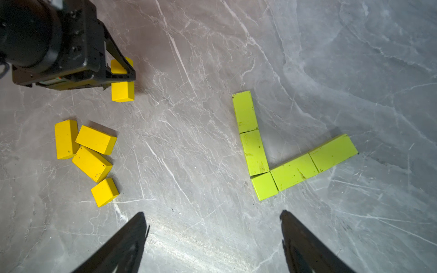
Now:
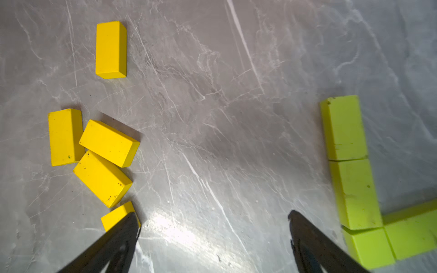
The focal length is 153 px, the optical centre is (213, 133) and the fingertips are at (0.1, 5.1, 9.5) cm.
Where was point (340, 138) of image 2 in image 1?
[240, 119]
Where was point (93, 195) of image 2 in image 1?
[85, 177]
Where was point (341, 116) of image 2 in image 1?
[240, 104]
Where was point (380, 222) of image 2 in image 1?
[267, 168]
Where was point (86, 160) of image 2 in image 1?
[80, 152]
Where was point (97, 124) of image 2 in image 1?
[87, 127]
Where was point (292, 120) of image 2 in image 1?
[215, 112]
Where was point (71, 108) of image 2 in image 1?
[69, 119]
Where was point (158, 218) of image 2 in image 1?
[131, 187]
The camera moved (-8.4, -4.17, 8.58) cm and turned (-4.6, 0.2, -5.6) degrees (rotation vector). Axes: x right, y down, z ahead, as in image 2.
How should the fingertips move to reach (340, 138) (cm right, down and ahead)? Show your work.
In image 1: (240, 119)
Lens distortion: small
Corrected for the turn = (240, 119) rotated by (4.6, -0.2, 5.6) degrees = (242, 109)
Disparity in x = 242 - 340 = -98 px
Pixels from centre = 242 - 213 = 29 px
Depth = (focal length × move right - pixels from centre × move ahead) / disparity = (153 × (-8.4) - 29 × 8.58) / (-98) = (-1285.2 - 248.82) / (-98) = -1534.02 / (-98) = 15.7 cm
Right of the camera = (x - centre x) × depth / focal length = (340 - 213) × 15.7 / 153 = 13.0 cm
Down from the camera = (y - centre y) × depth / focal length = (138 - 133) × 15.7 / 153 = 0.5 cm
Offset = (right, down, depth) - fingertips = (13.0, 0.5, 15.7) - (0.1, 5.1, 9.5) = (12.9, -4.6, 6.2) cm
Is that point where the fingertips would close? no
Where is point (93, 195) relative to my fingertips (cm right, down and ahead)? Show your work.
In image 1: (85, 177)
Lens distortion: small
Corrected for the turn = (85, 177) rotated by (4.6, -0.2, 5.6) degrees = (83, 152)
Disparity in y = 152 - 195 = -43 px
Pixels from centre = 152 - 133 = 19 px
Depth = (focal length × move down - pixels from centre × move ahead) / disparity = (153 × (-4.17) - 19 × 8.58) / (-43) = (-638.01 - 163.02) / (-43) = -801.03 / (-43) = 18.6 cm
Right of the camera ≈ -14.7 cm
Down from the camera ≈ 7.1 cm
Offset = (right, down, depth) - fingertips = (-14.7, 7.1, 18.6) - (0.1, 5.1, 9.5) = (-14.8, 2.0, 9.1) cm
Is that point where the fingertips would close? no
